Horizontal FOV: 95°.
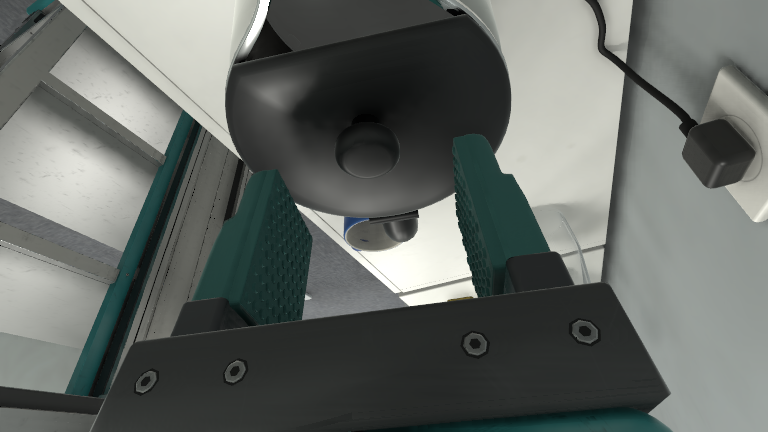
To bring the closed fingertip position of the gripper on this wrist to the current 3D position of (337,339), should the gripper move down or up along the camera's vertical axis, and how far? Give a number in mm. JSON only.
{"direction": "down", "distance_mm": 31}

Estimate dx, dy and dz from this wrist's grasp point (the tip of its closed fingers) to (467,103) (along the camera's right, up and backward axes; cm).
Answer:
(3.5, 3.5, -0.5)

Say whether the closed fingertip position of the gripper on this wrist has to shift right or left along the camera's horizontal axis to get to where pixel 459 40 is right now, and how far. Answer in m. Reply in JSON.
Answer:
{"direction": "right", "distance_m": 0.029}

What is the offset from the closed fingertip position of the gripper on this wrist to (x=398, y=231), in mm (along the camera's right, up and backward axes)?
(13, -18, -101)

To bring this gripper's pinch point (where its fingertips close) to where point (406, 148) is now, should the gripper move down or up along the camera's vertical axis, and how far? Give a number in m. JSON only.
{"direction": "up", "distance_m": 0.020}

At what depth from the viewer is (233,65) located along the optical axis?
12.4 centimetres

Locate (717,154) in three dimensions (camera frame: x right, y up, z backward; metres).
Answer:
(0.229, 0.042, -0.244)

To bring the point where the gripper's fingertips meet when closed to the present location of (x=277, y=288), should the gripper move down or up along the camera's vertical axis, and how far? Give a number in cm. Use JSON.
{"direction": "down", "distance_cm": 3.0}

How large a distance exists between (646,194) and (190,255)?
30.79 inches

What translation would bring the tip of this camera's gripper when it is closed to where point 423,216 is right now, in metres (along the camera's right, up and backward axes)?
(0.068, -0.009, -0.452)

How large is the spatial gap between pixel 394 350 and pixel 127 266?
2.252 feet

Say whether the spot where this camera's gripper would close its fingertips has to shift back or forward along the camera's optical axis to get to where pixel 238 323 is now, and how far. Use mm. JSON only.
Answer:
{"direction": "back", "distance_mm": 43}

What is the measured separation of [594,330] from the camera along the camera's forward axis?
0.06 meters

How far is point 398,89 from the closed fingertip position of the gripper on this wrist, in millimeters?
39

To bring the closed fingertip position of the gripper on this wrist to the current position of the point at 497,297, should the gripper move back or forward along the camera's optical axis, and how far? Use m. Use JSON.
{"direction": "back", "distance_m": 0.065}

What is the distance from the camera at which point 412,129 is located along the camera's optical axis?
0.14 metres

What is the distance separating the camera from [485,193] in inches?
3.67

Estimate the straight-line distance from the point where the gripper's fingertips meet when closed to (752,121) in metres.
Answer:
0.27

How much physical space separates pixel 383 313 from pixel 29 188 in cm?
102.2

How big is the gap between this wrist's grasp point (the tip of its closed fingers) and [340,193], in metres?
0.04
